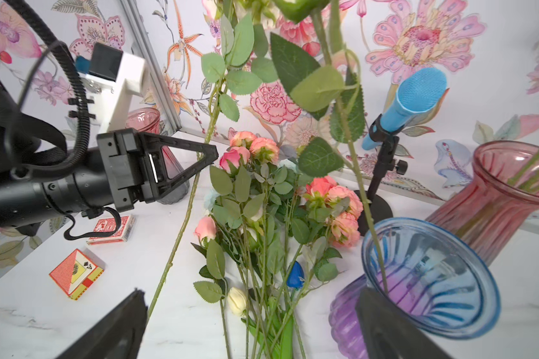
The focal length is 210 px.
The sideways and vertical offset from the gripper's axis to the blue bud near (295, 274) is 0.078 m right and 0.216 m down.
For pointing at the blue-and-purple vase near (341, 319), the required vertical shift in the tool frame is down.
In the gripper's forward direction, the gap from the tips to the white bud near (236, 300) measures 0.182 m.
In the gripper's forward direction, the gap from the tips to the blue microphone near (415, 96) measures 0.225 m.
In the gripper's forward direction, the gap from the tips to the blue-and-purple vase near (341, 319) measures 0.130 m.
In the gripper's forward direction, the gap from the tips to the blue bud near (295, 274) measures 0.211 m.
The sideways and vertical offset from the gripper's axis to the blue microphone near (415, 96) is 0.206 m right and 0.060 m up.
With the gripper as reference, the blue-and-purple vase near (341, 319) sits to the right.
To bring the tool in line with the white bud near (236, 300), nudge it left.
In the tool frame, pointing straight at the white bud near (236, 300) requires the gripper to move down.
